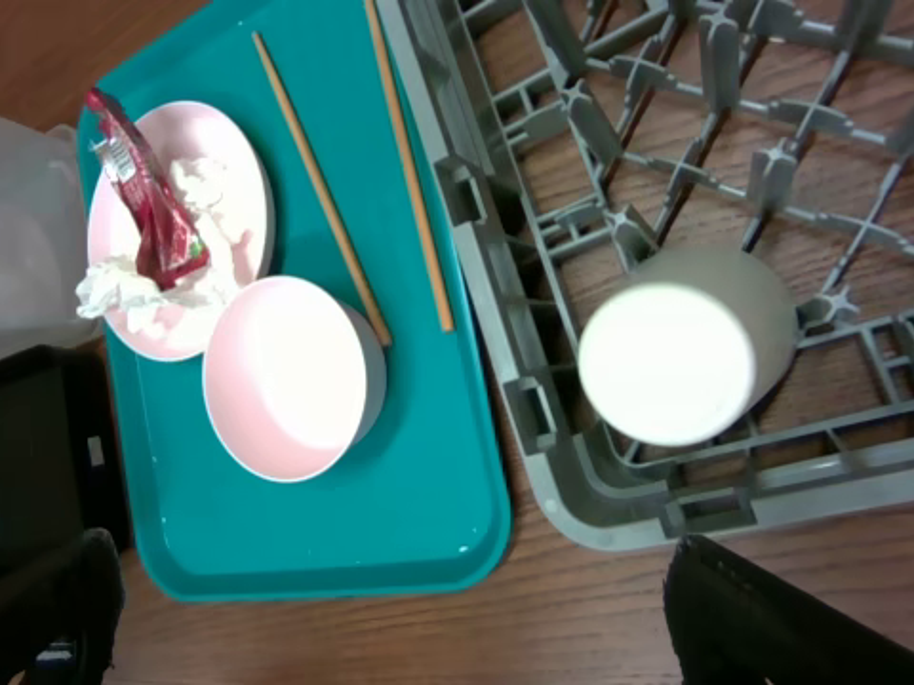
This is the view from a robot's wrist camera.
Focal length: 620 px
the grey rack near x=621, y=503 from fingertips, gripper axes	92 millimetres to the right / 92 millimetres down / 128 millimetres forward
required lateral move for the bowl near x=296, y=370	Left
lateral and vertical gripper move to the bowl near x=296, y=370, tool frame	64 millimetres to the left / 115 millimetres down
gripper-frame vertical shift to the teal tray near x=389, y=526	194 millimetres down
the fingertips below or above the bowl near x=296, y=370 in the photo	Below
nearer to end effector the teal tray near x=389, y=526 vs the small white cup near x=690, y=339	The small white cup
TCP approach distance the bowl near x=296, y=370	288 millimetres
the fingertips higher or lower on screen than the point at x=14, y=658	Higher
